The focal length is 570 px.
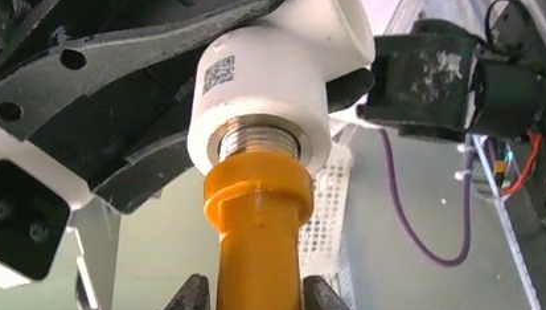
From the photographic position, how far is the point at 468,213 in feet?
1.835

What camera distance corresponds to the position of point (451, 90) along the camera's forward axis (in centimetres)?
42.2

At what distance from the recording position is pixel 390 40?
1.453 feet

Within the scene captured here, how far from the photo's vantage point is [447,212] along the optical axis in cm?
60.0

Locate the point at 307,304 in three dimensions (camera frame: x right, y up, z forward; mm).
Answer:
(7, -31, 118)

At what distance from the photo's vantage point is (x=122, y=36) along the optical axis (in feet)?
0.571

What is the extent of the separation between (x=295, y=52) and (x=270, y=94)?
0.76 inches

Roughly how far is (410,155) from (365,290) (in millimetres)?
206

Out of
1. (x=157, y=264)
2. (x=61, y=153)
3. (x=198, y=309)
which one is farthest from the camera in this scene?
(x=157, y=264)

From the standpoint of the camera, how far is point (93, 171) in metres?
0.231

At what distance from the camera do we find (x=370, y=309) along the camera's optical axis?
29.79 inches

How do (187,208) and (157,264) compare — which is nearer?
(187,208)

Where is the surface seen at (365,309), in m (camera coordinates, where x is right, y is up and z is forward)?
(0.127, -0.212, 0.769)

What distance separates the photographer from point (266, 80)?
0.144 meters

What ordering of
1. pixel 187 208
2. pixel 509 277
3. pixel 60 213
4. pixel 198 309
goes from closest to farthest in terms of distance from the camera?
pixel 198 309
pixel 60 213
pixel 509 277
pixel 187 208

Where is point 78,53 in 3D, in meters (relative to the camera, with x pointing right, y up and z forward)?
(-0.064, 0.033, 0.189)

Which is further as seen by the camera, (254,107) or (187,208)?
(187,208)

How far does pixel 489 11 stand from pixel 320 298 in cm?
52.3

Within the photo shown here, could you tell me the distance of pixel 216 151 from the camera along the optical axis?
151 millimetres

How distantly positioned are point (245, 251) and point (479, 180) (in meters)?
0.481

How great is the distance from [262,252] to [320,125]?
4.1 cm

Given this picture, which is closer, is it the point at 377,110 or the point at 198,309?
the point at 198,309

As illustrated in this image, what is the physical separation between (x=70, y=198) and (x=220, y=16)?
0.431ft
